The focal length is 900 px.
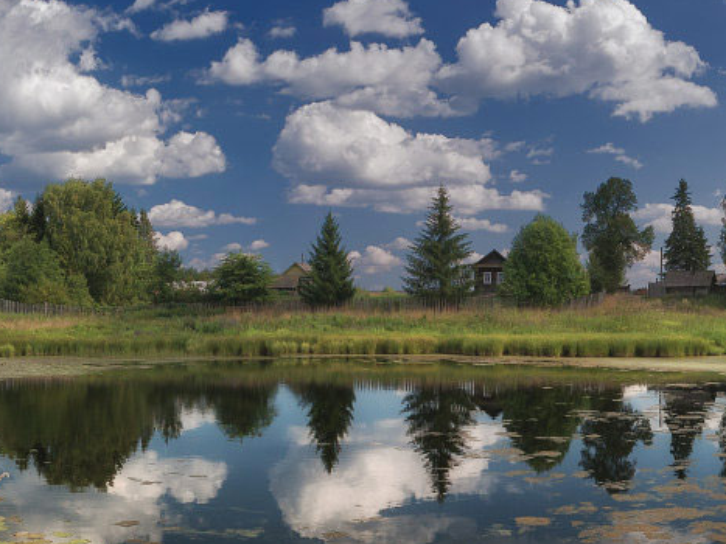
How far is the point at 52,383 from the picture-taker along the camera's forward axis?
20.9 m

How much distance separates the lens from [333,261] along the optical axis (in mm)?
47199

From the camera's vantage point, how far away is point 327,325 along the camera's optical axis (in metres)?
39.4

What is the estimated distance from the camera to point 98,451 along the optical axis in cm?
1158

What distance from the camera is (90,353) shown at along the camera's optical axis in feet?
103

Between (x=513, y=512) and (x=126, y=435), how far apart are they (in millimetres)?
6581

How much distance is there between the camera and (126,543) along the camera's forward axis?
7.12 metres

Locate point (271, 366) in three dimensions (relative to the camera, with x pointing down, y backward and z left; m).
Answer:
(2.94, -27.47, 2.94)

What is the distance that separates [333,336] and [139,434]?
21.1 meters

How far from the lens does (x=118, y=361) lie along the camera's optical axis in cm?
2861

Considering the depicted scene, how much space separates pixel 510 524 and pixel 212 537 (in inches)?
106

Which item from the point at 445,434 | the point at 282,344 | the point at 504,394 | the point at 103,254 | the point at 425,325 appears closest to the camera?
the point at 445,434

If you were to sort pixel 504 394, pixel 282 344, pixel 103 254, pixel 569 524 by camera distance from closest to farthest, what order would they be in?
pixel 569 524 → pixel 504 394 → pixel 282 344 → pixel 103 254

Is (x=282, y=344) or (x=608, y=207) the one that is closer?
(x=282, y=344)

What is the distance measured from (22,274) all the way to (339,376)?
36.1 meters

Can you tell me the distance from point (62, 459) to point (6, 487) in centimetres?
180

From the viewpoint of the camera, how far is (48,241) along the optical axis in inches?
2462

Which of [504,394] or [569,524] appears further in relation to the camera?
[504,394]

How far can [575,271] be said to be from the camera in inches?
2216

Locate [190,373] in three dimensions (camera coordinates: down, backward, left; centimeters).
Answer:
(285, -2435, 486)

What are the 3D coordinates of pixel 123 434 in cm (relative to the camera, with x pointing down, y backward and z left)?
(248, -1315, 367)

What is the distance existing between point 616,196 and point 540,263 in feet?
74.5

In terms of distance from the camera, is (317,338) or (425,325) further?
(425,325)
